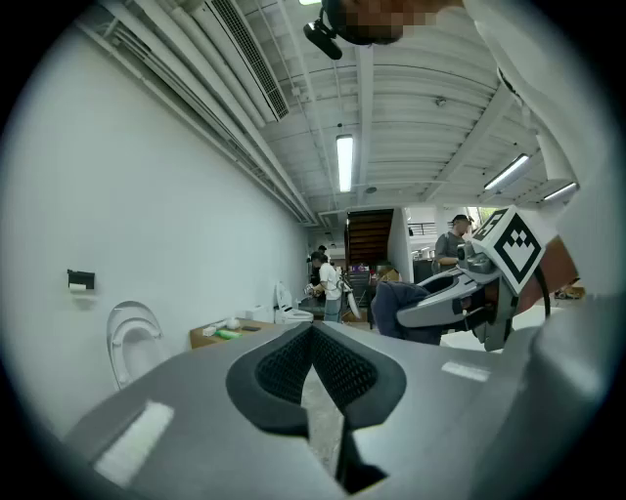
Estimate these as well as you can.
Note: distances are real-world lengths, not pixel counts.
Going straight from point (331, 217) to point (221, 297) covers 3.3 m.
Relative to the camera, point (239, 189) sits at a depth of 1.7 m.
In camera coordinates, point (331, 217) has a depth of 4.0 m.
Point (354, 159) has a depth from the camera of 2.0 m.
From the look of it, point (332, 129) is 1.5 m from the camera.
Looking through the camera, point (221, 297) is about 1.3 m away.
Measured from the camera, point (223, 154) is 1.4 m away.
